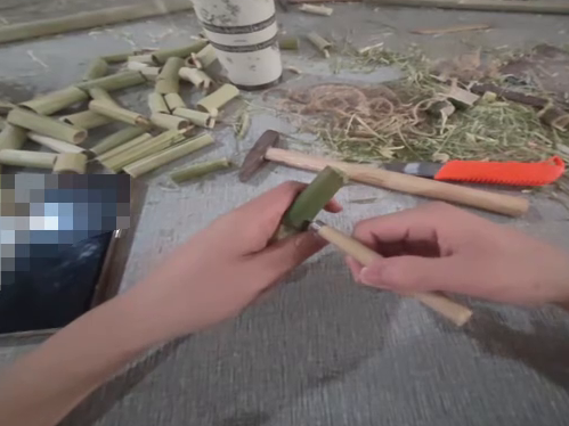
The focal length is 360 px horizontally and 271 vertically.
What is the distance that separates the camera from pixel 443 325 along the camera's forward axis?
25.7cm

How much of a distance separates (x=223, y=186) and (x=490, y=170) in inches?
9.87

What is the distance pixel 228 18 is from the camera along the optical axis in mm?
314

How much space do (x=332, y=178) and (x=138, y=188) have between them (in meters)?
0.207

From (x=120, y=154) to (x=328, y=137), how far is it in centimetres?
20.1

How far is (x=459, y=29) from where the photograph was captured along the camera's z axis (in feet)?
1.525

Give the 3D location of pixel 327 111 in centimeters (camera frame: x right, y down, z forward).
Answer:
(4.8, -15.0, 38.2)

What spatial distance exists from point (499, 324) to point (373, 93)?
0.322 metres

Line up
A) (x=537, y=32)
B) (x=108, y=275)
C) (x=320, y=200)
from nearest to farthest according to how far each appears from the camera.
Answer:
1. (x=320, y=200)
2. (x=108, y=275)
3. (x=537, y=32)

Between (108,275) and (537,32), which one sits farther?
(537,32)

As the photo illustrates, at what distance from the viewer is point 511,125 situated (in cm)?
34.5

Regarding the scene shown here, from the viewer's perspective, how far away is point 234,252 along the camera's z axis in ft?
0.708

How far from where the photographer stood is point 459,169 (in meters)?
0.310

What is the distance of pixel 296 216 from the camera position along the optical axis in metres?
0.235

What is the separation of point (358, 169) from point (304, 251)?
0.135 metres

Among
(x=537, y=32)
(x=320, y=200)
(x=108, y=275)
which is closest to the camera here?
(x=320, y=200)

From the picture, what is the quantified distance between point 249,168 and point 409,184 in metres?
0.149

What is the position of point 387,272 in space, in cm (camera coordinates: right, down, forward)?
(5.4, 4.1, 18.9)

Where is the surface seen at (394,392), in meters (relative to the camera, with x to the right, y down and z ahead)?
(0.071, 0.147, 0.241)

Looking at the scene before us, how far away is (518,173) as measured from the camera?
0.304 meters

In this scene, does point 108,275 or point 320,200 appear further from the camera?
point 108,275

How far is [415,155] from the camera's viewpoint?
33.2cm
